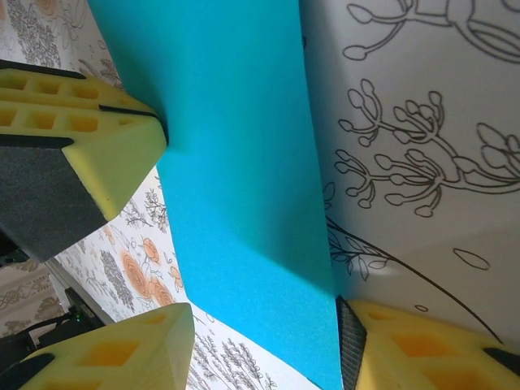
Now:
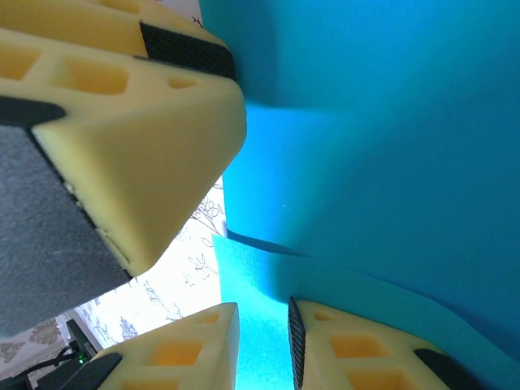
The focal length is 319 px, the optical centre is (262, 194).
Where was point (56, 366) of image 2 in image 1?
[57, 325]
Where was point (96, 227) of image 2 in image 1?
moved
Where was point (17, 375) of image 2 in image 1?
[19, 333]
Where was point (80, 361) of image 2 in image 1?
[78, 320]
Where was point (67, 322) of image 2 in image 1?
[66, 290]
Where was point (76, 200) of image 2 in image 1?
moved
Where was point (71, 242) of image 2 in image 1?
moved
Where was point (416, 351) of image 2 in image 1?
on the gripper
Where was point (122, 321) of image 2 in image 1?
[102, 255]
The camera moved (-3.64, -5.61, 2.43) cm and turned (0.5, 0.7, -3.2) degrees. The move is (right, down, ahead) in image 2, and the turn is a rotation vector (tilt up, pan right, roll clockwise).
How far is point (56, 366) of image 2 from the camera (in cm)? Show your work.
Match in image 1: (57, 325)
Lens distortion: small
With the camera's turn undone = (57, 325) rotated by (-0.5, -0.7, 3.2) degrees = (44, 317)
Parallax in y = 317 − 366 = -49 px
Pixels from centre = 317 − 194 = 123 px
Depth = (focal length × move down − pixels from centre × move ahead) / parallax = (319 × (-5.61) − 123 × 2.43) / (-49) = (-1789.59 − 298.89) / (-49) = -2088.48 / (-49) = 42.6 cm
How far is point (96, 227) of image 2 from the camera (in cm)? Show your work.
Match in image 1: it moved, so can't triangulate
Depth by eye ≈ 4.6 cm
